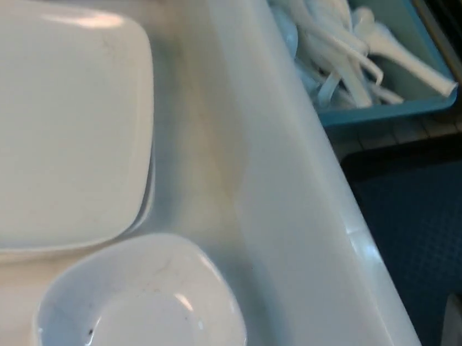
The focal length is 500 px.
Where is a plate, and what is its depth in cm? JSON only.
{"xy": [138, 323], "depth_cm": 35.7}
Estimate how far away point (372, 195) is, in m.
0.52
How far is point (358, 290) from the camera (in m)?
0.32
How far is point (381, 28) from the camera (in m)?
0.54
